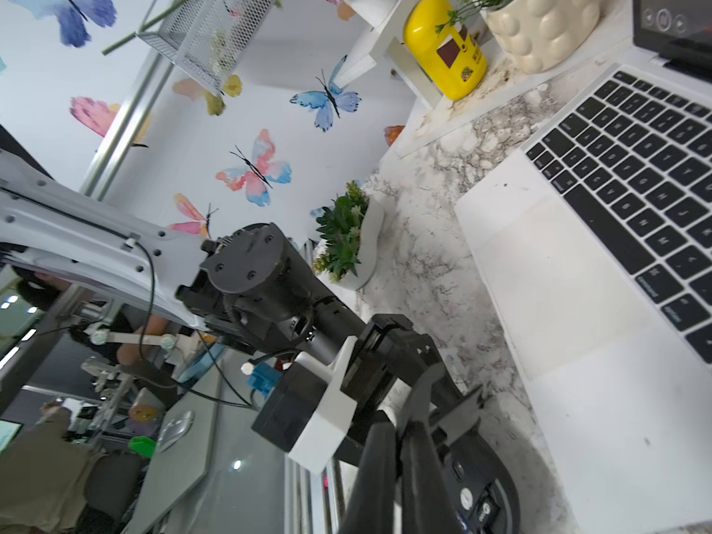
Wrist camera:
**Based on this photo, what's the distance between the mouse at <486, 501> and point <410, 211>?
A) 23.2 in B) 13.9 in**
B) 13.9 in

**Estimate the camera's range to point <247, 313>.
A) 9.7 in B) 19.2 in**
A) 9.7 in

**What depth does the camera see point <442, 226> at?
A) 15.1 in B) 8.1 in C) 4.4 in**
A) 15.1 in

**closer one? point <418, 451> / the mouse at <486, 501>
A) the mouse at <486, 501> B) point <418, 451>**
B) point <418, 451>

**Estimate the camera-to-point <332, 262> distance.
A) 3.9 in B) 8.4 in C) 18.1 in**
C) 18.1 in

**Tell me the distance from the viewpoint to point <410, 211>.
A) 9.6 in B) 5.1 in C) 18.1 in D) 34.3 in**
C) 18.1 in

